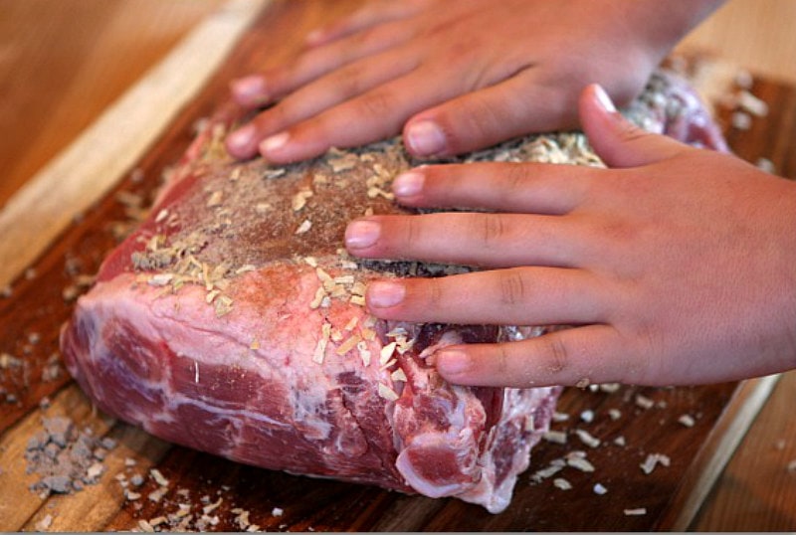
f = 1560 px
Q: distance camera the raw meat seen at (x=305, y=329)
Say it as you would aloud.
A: Forty-six centimetres.
